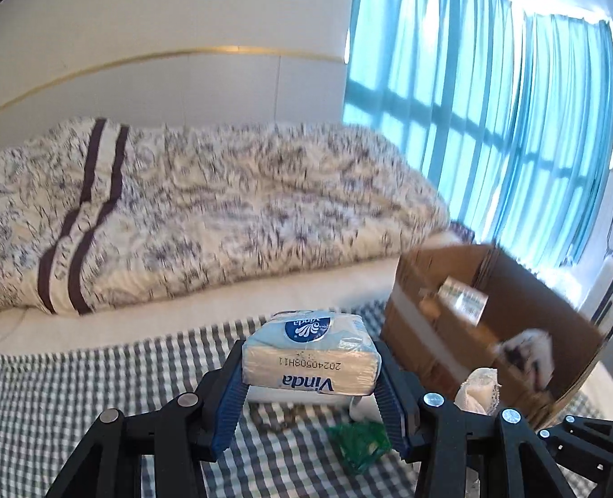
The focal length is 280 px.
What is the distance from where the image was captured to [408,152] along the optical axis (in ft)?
4.947

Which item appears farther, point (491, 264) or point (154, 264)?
point (154, 264)

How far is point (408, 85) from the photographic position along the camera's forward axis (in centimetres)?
129.5

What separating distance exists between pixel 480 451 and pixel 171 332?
1.415 feet

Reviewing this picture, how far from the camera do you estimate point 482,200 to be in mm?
1937

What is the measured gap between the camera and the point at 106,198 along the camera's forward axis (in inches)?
22.56

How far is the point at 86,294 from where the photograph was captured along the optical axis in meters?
0.387

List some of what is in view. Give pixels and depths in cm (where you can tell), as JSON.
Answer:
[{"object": "cardboard box", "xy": [541, 324], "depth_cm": 30.2}, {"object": "tissue pack", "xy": [311, 355], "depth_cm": 8.8}, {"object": "chain", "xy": [275, 427]}, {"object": "green wrapper", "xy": [359, 445], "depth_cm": 23.5}, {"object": "desk", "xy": [72, 400]}]

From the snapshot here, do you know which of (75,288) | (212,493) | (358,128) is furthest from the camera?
(358,128)

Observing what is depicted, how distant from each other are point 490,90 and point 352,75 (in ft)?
3.789

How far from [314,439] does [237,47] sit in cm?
128.0

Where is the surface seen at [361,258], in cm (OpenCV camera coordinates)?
(11.6, 1.9, 57.7)

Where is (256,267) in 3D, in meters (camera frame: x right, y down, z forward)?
(-0.090, 0.033, 0.496)

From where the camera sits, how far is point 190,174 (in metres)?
0.687

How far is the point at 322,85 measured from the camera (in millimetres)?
1120

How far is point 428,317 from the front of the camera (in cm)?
26.1

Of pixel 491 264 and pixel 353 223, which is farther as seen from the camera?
pixel 353 223

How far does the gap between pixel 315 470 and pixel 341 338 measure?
9.36 inches
